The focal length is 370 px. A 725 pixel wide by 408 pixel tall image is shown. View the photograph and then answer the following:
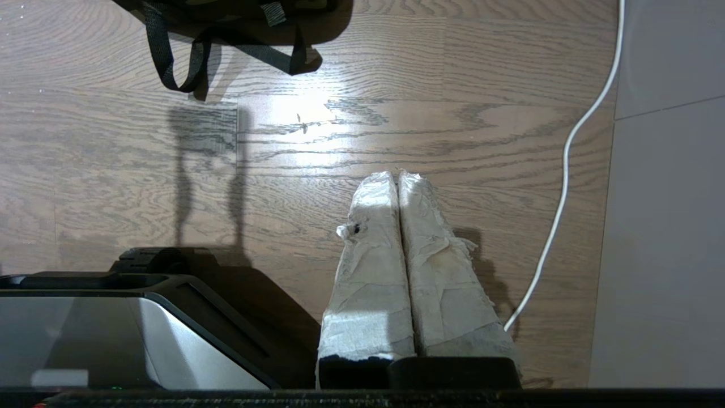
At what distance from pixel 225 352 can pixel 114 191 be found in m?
0.409

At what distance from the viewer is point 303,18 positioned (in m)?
0.574

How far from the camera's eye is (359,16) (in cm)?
57.6

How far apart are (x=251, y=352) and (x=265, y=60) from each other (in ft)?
1.438

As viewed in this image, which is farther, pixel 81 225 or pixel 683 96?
pixel 81 225

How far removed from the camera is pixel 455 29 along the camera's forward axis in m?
0.575

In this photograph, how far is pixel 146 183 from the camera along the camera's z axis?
0.603 meters

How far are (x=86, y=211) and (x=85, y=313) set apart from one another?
33.4 centimetres

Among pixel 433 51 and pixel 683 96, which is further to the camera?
pixel 433 51

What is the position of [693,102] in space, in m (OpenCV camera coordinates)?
(0.396, -0.123, 0.432)

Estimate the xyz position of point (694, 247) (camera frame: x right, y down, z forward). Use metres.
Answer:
(0.389, 0.051, 0.423)

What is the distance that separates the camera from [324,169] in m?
0.596

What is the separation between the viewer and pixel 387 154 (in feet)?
1.941

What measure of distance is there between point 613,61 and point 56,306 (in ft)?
2.629

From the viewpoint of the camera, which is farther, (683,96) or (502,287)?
(502,287)

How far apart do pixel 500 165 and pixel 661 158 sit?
0.679 feet

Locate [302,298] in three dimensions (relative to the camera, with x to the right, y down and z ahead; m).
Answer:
(-0.105, 0.158, 0.615)

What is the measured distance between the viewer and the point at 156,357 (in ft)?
1.170

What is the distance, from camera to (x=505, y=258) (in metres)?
0.601

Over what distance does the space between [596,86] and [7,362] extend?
834 mm

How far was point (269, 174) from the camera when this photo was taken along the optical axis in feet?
1.964
